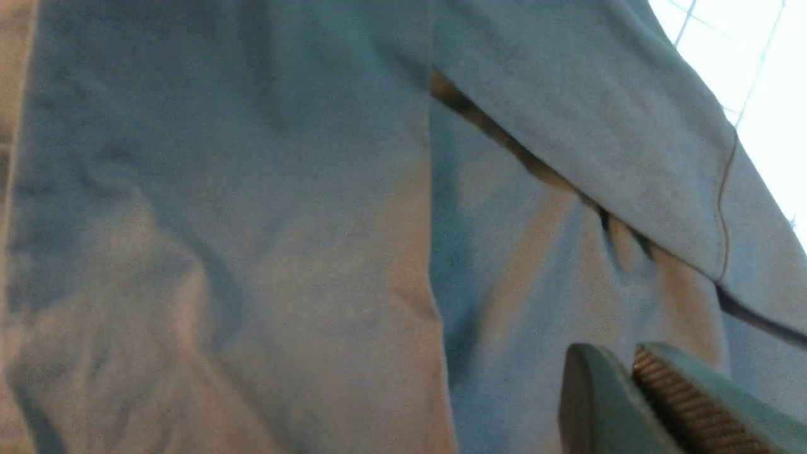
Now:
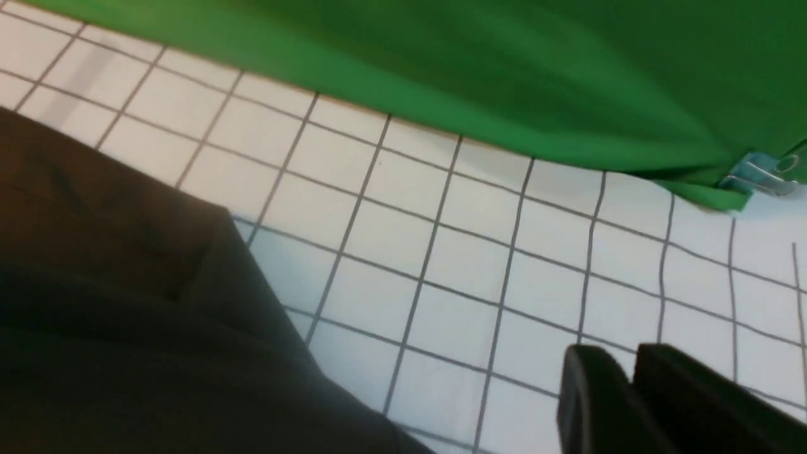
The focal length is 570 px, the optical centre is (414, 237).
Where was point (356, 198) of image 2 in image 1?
out of view
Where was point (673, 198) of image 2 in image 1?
out of view
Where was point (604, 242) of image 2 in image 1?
out of view
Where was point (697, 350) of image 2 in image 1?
out of view
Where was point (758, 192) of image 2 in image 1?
out of view
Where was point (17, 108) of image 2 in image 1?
out of view
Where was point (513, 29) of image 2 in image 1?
out of view
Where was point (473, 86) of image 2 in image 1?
out of view
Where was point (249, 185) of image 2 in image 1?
out of view
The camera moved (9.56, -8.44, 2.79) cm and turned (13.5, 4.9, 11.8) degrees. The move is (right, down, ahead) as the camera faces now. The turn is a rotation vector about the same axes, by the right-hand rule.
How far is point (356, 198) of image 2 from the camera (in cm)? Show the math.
In image 1: out of view, so can't triangulate
Depth by eye ≈ 32.4 cm
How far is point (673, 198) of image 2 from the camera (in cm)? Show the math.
In image 1: out of view, so can't triangulate
Depth by eye ≈ 37.4 cm
